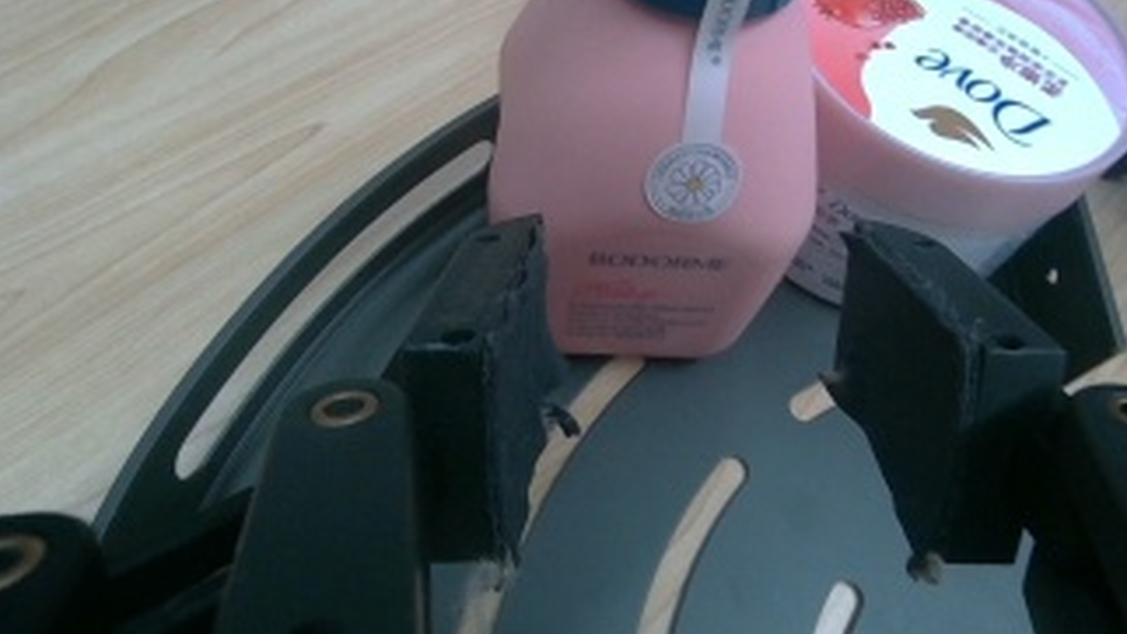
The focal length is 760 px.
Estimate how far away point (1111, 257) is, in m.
0.256
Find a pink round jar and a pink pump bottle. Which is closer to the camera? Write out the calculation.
Pink round jar: at (978, 68), depth ≈ 18.8 cm
Pink pump bottle: at (656, 155), depth ≈ 13.6 cm
Depths: 13.6 < 18.8
Closer to the camera: pink pump bottle
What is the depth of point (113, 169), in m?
0.223
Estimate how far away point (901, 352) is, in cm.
9.0
